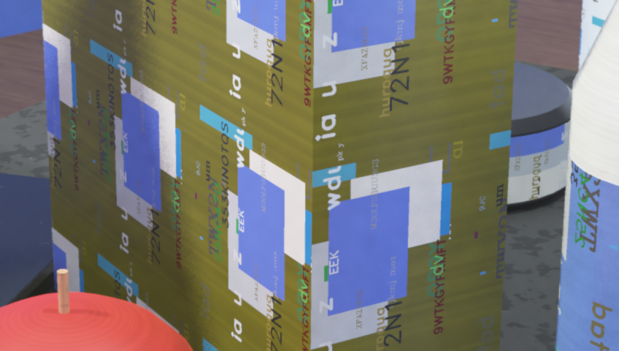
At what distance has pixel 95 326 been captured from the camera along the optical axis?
1.376 feet

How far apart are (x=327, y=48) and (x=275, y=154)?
36 mm

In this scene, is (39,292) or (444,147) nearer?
(444,147)

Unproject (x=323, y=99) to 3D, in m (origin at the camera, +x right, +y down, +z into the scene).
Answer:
(0.003, -0.018, 0.429)

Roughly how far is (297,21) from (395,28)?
0.024 meters

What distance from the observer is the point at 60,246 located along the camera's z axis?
582 mm

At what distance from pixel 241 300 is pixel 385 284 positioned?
0.043 meters

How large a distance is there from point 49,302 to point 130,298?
11.2 cm

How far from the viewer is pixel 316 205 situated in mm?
438

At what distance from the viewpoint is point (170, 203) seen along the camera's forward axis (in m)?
0.505

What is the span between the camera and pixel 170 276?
0.514 meters

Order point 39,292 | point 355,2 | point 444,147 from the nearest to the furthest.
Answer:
point 355,2 < point 444,147 < point 39,292

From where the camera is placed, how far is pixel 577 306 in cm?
43.8

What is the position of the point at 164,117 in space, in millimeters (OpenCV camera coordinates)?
(-39, -16, 498)

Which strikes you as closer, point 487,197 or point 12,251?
point 487,197

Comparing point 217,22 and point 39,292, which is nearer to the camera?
point 217,22

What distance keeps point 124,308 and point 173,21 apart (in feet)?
0.293

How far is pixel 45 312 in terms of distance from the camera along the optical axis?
424 mm

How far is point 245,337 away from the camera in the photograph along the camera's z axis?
48.0 centimetres

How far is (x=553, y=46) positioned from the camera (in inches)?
157.88

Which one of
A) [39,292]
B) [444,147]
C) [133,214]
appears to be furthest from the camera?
[39,292]

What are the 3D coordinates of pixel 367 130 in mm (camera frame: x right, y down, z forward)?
(14, -11, 438)

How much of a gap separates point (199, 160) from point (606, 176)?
0.117m
